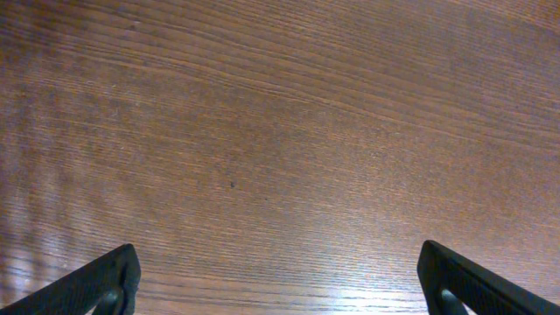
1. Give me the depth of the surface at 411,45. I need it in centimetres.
The surface at 411,45 sits about 22.8 cm away.
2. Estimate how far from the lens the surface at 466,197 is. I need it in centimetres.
The surface at 466,197 sits about 24.3 cm away.
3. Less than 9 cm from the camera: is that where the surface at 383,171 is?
no
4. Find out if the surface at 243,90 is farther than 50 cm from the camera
no
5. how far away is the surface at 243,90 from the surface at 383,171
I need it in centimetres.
I'd say 12.8 cm.
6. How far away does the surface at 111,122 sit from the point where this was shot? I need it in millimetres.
The camera is 199 mm from the surface at 111,122.
